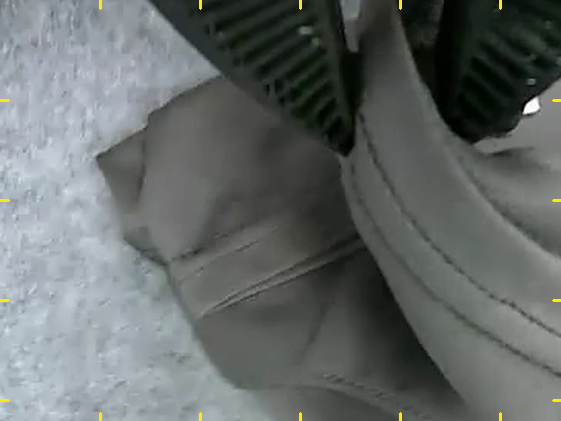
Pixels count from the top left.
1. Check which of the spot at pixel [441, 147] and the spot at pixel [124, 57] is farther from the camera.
The spot at pixel [124, 57].
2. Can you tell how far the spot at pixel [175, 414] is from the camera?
23.2 cm.
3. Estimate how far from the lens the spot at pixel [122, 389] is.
23.7 cm.
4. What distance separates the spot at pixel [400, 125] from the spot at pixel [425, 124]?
0.5 cm.
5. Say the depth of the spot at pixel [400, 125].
12.1 cm.
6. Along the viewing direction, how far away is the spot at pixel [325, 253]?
20.9 cm.
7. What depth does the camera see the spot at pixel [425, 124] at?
11.7 cm.
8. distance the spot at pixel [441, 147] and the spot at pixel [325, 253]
9.7 cm.
